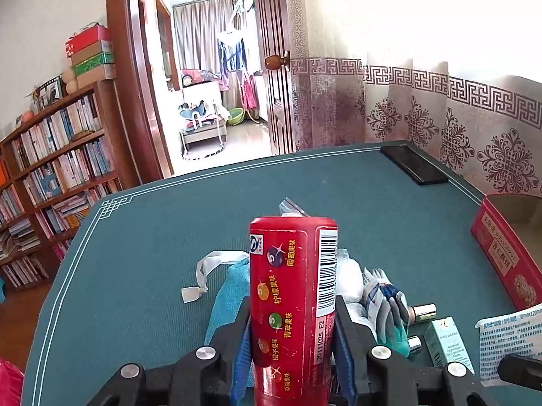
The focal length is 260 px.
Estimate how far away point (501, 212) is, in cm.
30.7
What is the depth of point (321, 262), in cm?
9.2
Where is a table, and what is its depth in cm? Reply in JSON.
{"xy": [148, 251], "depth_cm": 33.1}
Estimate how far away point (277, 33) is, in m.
0.707
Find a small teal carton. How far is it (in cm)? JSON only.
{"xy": [450, 344], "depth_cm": 17.9}
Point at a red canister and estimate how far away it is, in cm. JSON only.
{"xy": [293, 314], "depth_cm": 8.9}
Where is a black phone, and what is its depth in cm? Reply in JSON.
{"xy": [414, 164], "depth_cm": 46.6}
